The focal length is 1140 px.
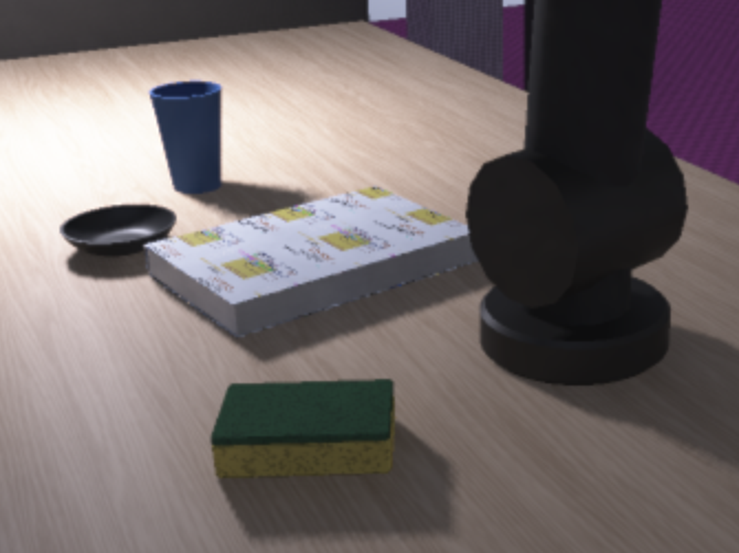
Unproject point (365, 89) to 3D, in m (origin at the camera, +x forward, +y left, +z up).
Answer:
(1.629, 0.003, 0.263)

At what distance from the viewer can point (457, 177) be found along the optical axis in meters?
1.247

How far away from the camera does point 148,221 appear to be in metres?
1.131

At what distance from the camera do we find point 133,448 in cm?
76.1

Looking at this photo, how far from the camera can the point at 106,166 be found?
134.4 centimetres

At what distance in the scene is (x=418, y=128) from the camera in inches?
56.31

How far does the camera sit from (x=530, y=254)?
78.5 centimetres

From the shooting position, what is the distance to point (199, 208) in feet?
3.920

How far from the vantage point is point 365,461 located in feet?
2.321

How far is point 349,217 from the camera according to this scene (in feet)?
3.487
